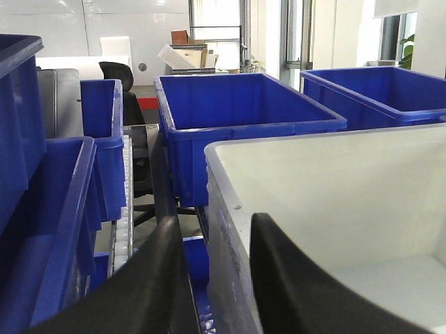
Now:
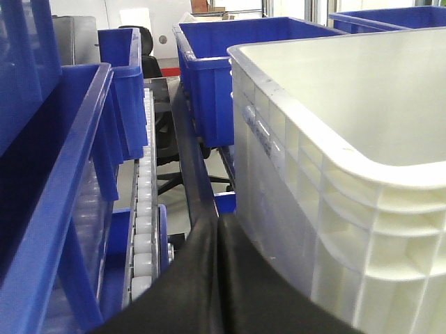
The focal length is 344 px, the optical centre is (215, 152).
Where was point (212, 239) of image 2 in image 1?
on the gripper
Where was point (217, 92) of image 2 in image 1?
[194, 160]
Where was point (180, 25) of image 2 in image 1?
[161, 79]
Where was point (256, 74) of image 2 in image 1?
[228, 193]
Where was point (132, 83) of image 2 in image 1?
[114, 153]
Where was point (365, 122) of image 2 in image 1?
[326, 207]
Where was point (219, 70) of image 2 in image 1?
[197, 141]
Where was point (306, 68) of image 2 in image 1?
[273, 163]
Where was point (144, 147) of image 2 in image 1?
[122, 208]
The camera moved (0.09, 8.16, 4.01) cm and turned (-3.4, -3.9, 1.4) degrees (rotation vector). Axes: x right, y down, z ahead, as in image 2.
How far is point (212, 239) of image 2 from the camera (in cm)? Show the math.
Match in image 1: it moves with the camera, so can't triangulate
Depth: about 10.0 cm
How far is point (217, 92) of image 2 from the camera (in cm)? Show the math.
Match in image 1: (194, 160)
Lens distortion: small
With the camera's turn undone = (194, 160) rotated by (3.4, 3.9, -1.4) degrees = (217, 140)
Disparity in y = 140 - 92 = 48 px
Pixels from centre = 140 - 152 = -12 px
Depth = (focal length * move down - pixels from centre * move ahead) / disparity = (344 * 8.16 - (-12) * 4.01) / 48 = (2807.04 - (-48.12)) / 48 = 2855.16 / 48 = 59.5 cm
